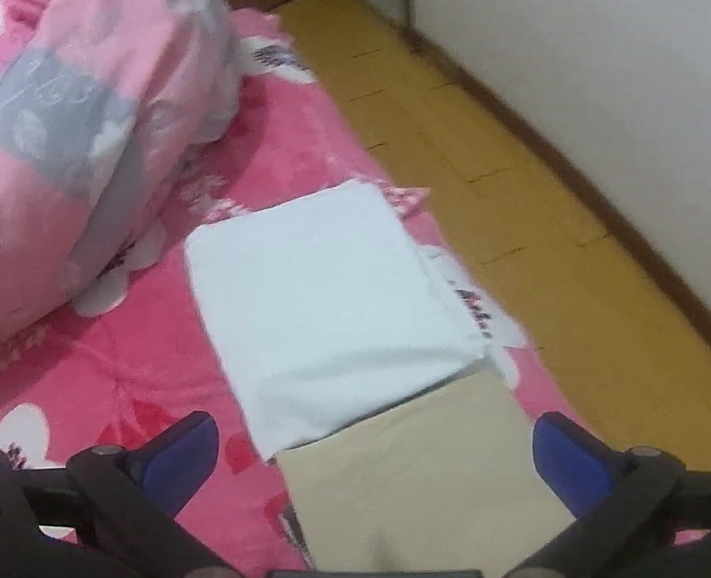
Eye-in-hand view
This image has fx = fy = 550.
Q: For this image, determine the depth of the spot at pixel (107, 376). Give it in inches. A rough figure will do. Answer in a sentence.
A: From the lens, the spot at pixel (107, 376) is about 26 inches away.
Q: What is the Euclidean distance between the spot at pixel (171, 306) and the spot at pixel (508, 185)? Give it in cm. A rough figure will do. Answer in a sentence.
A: The vector from the spot at pixel (171, 306) to the spot at pixel (508, 185) has a length of 107 centimeters.
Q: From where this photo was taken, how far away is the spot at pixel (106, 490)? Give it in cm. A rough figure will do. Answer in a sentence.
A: The distance between the lens and the spot at pixel (106, 490) is 7 centimeters.
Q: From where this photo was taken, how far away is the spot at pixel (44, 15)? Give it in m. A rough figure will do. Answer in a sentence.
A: The distance between the lens and the spot at pixel (44, 15) is 0.56 meters.
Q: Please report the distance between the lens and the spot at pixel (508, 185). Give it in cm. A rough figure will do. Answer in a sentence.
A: The estimated depth of the spot at pixel (508, 185) from the camera is 148 centimeters.
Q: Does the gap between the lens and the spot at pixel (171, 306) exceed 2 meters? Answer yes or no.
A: No
